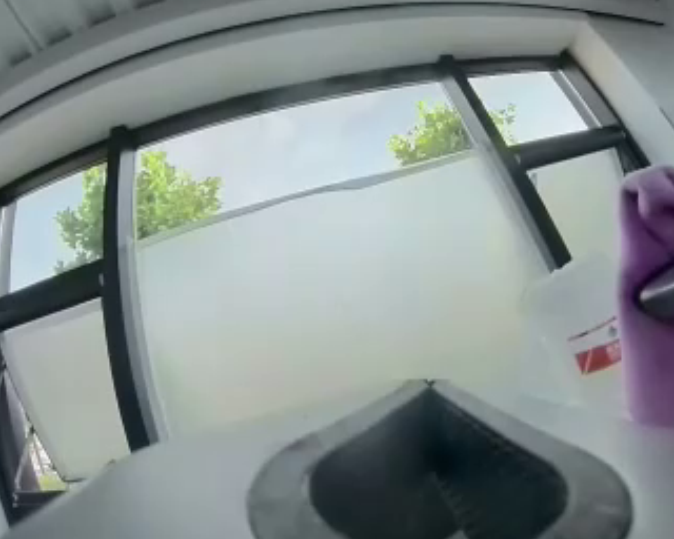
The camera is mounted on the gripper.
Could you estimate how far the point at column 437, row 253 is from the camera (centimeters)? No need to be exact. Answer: 122 cm
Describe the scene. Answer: The camera looks up at a wide, dark-framed window whose lower panes are frosted, with leafy green trees and pale sky visible above. A purple item and a translucent whitish object with a red and white label are at the right. A dark, hollow grey shape, probably part of the gripper, fills the bottom of the view.
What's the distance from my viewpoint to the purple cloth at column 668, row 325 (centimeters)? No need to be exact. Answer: 13 cm
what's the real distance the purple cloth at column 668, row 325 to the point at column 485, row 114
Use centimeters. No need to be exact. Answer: 145 cm
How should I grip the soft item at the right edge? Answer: Pinch a fold gently.
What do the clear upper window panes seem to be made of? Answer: Glass, or something like it.
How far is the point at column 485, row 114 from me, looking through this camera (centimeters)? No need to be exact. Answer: 125 cm
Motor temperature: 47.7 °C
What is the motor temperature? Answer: 47.7 °C
